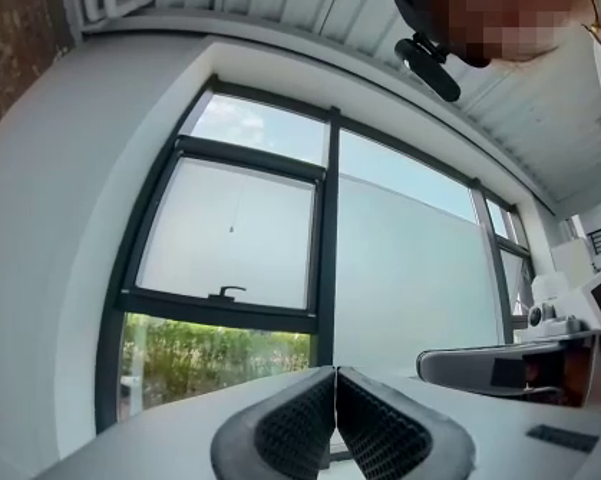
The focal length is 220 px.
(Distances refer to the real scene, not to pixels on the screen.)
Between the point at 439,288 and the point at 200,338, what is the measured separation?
1483 millimetres

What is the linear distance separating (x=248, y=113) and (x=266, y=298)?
1253mm

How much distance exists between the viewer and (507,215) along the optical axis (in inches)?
82.29

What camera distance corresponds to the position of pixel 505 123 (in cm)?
153.1

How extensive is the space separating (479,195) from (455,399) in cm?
262.8

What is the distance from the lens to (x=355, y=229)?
1276 mm

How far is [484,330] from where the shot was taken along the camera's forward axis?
1270 mm

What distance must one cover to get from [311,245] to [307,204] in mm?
265

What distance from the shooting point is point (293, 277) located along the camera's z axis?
1.05m

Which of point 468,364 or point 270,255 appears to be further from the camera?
point 270,255

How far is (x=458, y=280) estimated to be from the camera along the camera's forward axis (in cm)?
137.3

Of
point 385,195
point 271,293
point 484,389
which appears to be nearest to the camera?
point 484,389

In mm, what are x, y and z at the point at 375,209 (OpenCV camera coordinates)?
(494, -208, 1389)

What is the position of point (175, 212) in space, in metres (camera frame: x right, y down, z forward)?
(-0.624, -0.141, 1.041)

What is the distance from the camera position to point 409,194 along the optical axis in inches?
61.63

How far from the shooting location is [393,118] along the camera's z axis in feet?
5.18

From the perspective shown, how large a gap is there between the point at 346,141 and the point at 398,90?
60.4cm

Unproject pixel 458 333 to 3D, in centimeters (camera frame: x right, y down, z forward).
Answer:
(110.1, 65.5, 119.5)

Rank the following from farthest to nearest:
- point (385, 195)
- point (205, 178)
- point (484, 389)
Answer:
point (385, 195) > point (205, 178) > point (484, 389)

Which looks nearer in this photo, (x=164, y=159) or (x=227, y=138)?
(x=164, y=159)

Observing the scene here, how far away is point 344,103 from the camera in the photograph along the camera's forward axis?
1.55 m

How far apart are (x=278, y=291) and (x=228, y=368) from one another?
0.43 meters

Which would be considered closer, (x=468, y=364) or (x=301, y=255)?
(x=468, y=364)
